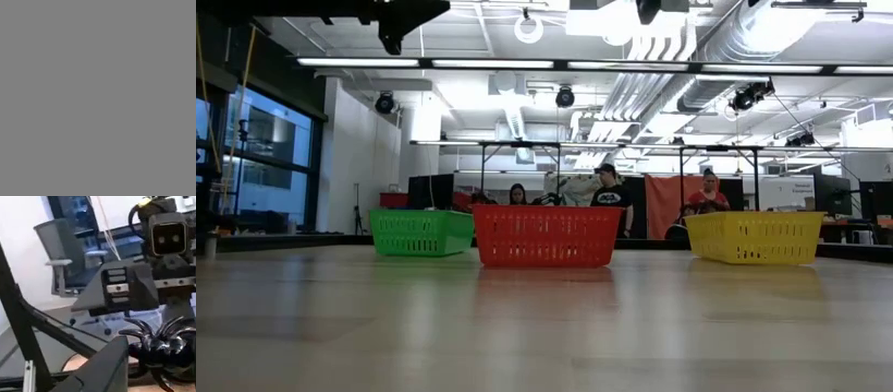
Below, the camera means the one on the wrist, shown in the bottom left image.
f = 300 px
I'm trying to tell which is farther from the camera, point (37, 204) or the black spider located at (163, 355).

Point (37, 204)

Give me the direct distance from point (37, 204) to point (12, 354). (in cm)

171.9 cm

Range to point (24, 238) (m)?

3.602 m

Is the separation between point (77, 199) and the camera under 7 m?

Yes

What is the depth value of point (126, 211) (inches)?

124.8 in

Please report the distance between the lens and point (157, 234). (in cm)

37.8 cm

